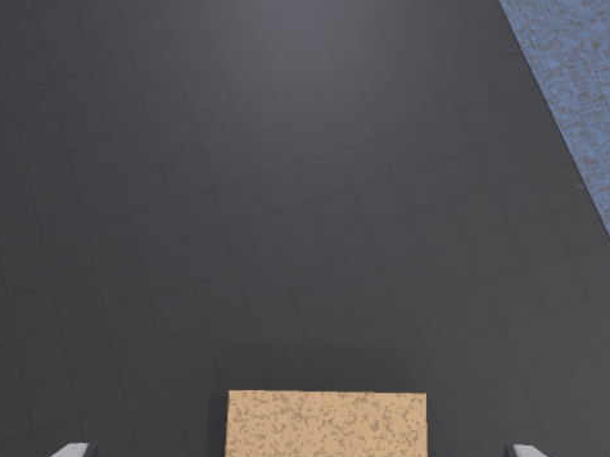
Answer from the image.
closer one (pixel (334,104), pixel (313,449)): Pixel (313,449)
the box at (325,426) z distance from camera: 36.6cm
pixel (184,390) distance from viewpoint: 40.2cm
